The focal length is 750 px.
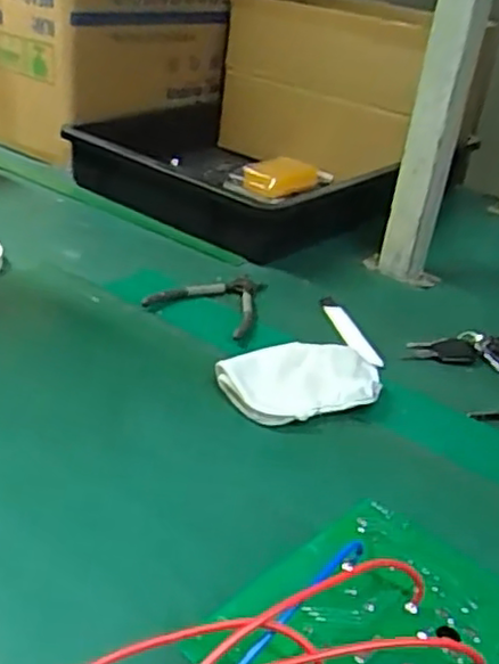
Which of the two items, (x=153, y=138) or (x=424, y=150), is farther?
(x=153, y=138)

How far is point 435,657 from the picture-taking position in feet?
1.171

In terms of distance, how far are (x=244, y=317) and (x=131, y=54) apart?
1.706 feet

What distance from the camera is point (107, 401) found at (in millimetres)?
593

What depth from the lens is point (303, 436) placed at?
0.588 metres

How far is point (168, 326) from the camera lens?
709 mm

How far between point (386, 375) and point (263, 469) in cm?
19.4

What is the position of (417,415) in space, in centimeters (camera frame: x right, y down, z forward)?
(14.2, 7.1, 64.7)

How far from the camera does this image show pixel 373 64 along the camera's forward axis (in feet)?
3.350

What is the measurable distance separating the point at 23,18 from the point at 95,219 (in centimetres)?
30.8

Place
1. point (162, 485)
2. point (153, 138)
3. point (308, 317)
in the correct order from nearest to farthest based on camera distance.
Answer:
point (162, 485) < point (308, 317) < point (153, 138)

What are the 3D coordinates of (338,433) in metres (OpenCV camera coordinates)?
(0.071, 0.081, 0.602)

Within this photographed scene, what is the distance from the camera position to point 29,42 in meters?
1.019

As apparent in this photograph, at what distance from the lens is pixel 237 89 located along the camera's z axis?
3.797 ft

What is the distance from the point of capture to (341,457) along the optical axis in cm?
57.5

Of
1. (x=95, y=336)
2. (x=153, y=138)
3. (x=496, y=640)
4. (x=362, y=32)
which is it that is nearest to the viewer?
(x=496, y=640)

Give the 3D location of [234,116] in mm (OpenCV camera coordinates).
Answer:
(-25, -333, 1179)

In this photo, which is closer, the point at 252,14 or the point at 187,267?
the point at 187,267

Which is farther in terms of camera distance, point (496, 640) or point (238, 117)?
point (238, 117)

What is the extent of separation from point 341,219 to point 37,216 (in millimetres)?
372

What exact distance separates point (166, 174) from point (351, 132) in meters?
0.328

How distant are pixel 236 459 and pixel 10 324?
0.890 feet

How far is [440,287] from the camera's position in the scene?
34.40 inches
